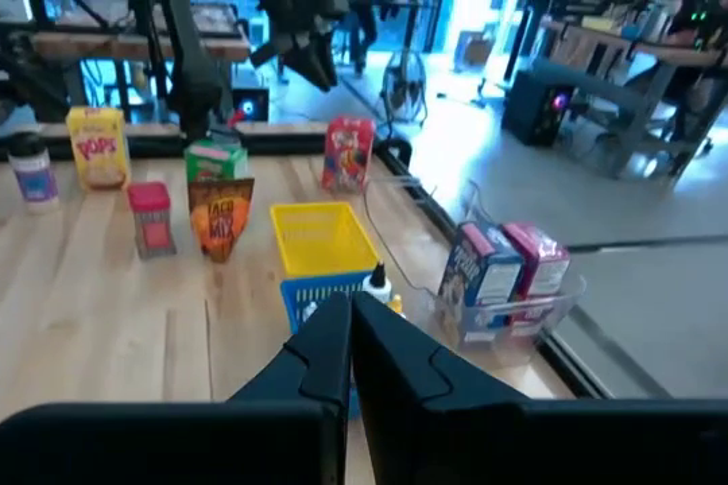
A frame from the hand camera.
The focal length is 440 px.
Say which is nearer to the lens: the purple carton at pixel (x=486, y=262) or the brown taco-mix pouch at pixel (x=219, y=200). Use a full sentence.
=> Between the purple carton at pixel (x=486, y=262) and the brown taco-mix pouch at pixel (x=219, y=200), the one more in the foreground is the purple carton.
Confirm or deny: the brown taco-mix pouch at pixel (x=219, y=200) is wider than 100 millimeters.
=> no
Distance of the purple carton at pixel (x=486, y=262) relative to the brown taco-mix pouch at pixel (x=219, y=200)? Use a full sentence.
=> The 3D distance between the brown taco-mix pouch at pixel (x=219, y=200) and the purple carton at pixel (x=486, y=262) comes to 31.3 centimeters.
